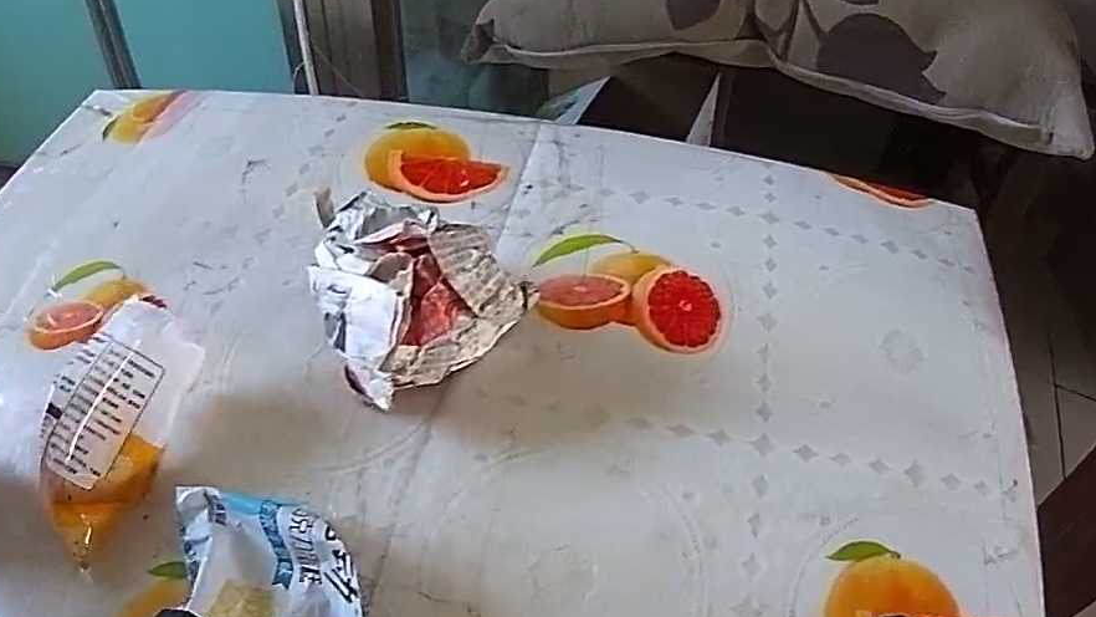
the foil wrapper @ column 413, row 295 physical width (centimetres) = 6
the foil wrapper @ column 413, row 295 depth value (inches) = 10
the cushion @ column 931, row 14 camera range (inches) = 18
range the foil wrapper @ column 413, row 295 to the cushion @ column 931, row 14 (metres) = 0.48
